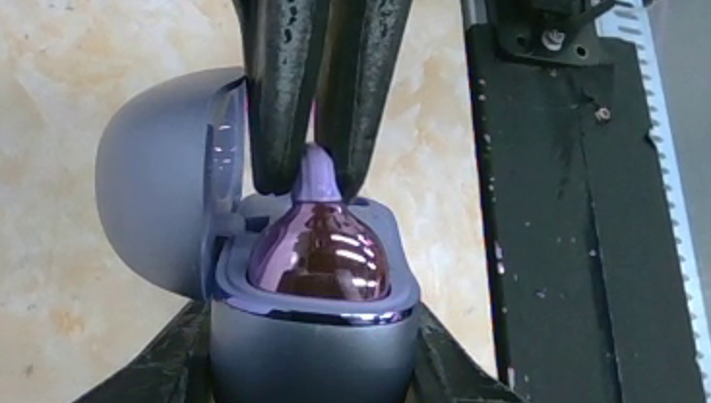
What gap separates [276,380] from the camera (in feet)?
0.33

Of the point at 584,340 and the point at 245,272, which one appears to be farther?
the point at 584,340

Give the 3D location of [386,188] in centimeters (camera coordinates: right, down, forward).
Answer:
(1.5, -0.7, 43.8)

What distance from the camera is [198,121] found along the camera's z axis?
0.338 feet

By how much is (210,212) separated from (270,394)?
23 mm

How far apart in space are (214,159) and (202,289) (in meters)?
0.02

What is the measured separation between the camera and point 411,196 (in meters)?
0.44

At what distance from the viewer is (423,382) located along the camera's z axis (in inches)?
4.32

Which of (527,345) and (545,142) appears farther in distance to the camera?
(545,142)

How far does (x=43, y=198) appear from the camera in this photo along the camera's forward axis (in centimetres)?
37.0

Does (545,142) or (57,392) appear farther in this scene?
(545,142)

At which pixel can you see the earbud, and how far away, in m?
(320,256), 0.103 m

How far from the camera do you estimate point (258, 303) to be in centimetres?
9.9

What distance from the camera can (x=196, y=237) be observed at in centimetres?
10.0

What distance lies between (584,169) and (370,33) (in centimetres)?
40.1

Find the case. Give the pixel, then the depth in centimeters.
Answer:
(312,378), 9.9 centimeters

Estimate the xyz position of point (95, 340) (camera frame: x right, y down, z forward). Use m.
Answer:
(-0.112, 0.060, 0.355)

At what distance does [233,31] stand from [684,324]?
0.29 m

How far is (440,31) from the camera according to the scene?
0.49m
